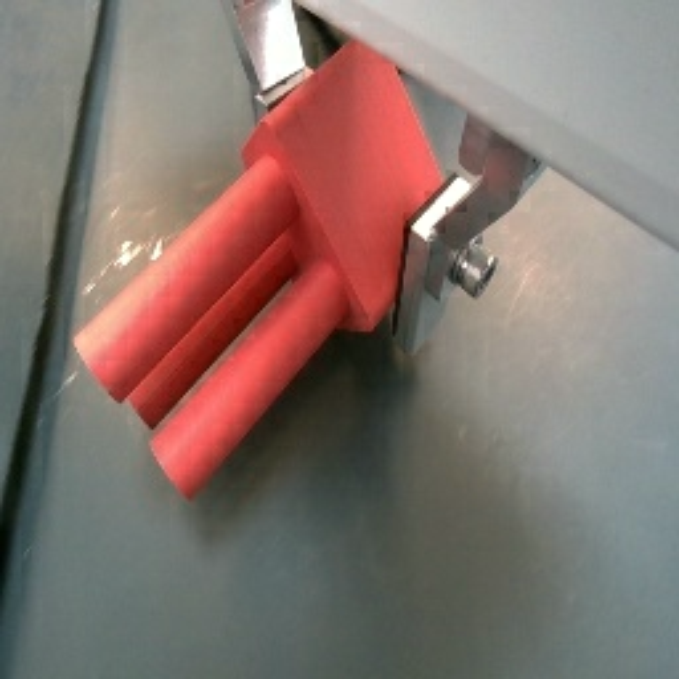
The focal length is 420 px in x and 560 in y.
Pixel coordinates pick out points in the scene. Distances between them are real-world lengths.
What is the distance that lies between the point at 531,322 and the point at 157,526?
139 millimetres

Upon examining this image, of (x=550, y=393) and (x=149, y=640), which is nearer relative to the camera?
(x=149, y=640)

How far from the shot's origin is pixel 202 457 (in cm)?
11.7

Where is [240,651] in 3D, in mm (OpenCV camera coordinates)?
(-25, 63, 111)

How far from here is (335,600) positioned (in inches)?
4.54

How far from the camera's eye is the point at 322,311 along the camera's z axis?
12.8 cm

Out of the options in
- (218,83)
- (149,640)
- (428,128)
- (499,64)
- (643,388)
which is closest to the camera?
(499,64)

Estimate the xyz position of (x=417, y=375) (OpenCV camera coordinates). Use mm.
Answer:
(30, 9, 145)

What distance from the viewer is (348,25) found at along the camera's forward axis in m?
0.076

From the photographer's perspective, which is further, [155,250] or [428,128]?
[428,128]

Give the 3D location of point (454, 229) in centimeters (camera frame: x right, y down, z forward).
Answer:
(3.3, -2.2, 11.0)

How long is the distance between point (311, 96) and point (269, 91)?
0.033 meters

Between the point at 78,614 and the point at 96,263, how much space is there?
10.8cm

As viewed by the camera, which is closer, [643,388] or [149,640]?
[149,640]

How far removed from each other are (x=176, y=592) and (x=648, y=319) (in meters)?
0.174

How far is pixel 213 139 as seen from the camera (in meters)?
0.212

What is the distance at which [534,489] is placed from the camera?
126mm

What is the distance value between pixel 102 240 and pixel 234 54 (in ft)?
0.404

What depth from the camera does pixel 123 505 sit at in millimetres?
131

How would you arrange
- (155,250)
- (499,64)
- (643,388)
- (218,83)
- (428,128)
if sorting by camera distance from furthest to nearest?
(218,83) > (428,128) > (155,250) > (643,388) > (499,64)

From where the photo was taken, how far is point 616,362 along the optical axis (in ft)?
0.469

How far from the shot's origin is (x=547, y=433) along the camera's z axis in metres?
0.133

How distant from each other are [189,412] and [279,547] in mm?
40
